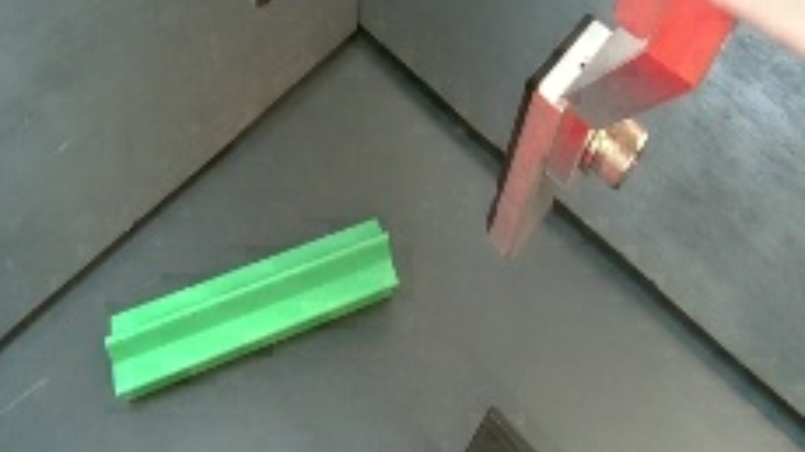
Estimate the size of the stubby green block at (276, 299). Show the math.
Actual span ≈ 15.0 cm
Edge pixels: (112, 361), (391, 257)
Span in the image = √((391 - 112)² + (361 - 257)²) = 298 px
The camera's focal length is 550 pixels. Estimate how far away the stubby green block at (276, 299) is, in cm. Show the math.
Distance = focal length · actual span / span in the image = 550 · 15.0 / 298 = 27.7 cm
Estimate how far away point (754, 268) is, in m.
0.286
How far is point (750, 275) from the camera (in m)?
0.286
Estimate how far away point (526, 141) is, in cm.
11.8
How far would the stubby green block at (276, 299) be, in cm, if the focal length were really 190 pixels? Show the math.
Distance = focal length · actual span / span in the image = 190 · 15.0 / 298 = 9.6 cm
